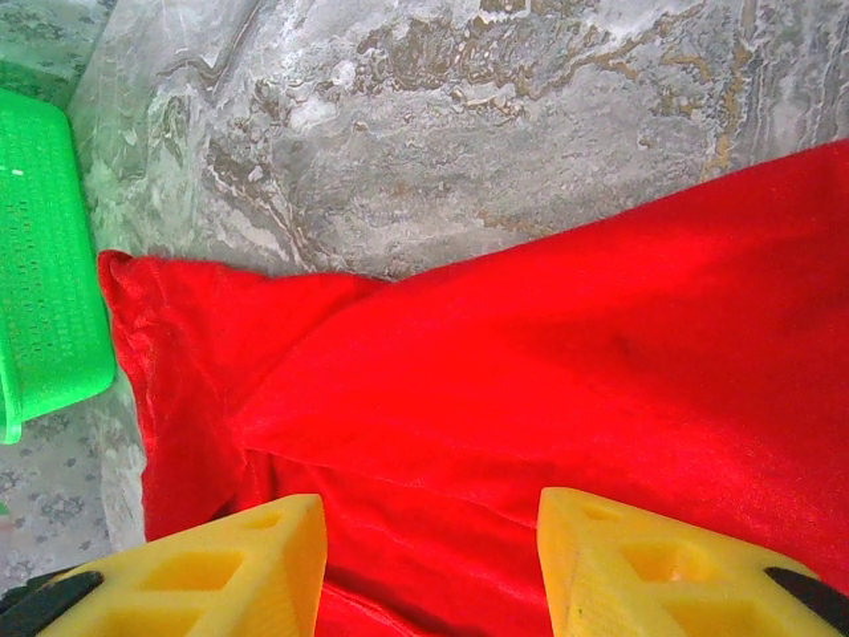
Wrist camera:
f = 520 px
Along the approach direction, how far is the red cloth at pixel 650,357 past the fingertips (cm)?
about 6.4 centimeters
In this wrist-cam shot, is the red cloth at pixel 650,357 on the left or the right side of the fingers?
right
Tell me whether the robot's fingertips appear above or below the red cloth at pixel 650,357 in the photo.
below
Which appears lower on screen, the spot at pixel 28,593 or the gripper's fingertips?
the spot at pixel 28,593
